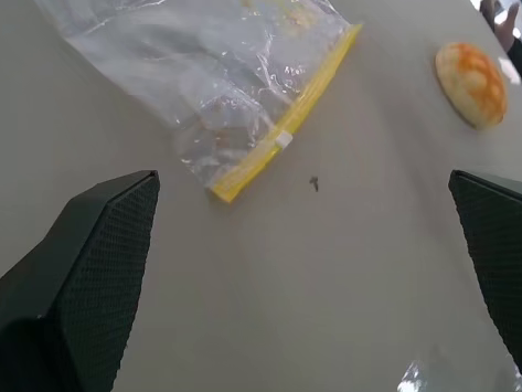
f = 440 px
Measured end to end, the orange snack at pixel (x=471, y=82) is approximately 9.4 cm.
The orange snack at pixel (x=471, y=82) has a depth from the camera of 41.7 cm.
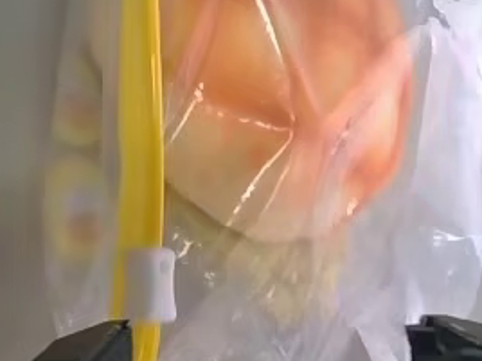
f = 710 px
Measured end to end, the white slider at pixel (x=146, y=284) is approximately 1.1 cm.
The white slider at pixel (x=146, y=284) has a depth from the camera of 10.5 cm.
